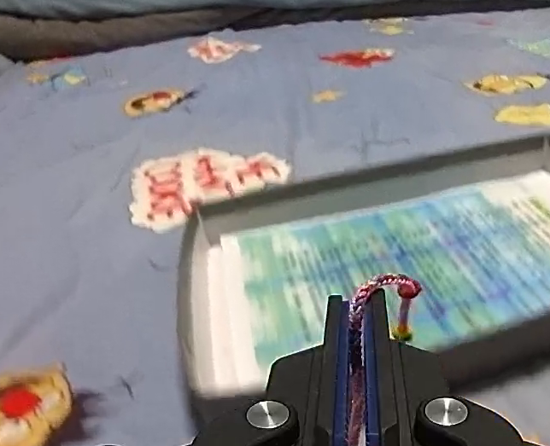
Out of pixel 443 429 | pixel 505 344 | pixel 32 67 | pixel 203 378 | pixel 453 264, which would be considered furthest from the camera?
pixel 32 67

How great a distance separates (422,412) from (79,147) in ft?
1.951

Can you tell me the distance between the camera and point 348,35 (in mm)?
1018

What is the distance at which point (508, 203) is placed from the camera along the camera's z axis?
0.367 m

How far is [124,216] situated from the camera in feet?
1.427

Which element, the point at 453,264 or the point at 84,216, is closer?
the point at 453,264

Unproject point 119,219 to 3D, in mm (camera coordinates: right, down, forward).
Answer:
(-131, -1, 430)

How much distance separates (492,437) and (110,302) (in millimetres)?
304

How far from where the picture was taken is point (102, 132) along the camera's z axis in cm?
63.9

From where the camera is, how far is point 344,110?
2.005 ft

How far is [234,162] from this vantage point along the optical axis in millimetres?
507

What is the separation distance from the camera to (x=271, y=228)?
0.385 m

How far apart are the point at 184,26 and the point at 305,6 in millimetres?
290

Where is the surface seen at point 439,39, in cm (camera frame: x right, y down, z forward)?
(30.2, -34.3, 90.7)

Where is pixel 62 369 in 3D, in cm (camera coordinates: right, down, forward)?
(-12.5, 8.6, 28.2)

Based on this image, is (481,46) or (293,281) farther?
(481,46)

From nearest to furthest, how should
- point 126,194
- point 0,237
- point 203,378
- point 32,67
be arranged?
point 203,378 → point 0,237 → point 126,194 → point 32,67

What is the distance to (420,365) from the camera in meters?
0.088

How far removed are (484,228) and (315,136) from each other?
24.9cm

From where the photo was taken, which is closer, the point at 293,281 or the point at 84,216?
the point at 293,281

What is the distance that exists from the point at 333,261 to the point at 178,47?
0.784 metres

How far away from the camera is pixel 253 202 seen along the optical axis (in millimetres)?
380

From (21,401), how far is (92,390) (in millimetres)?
44
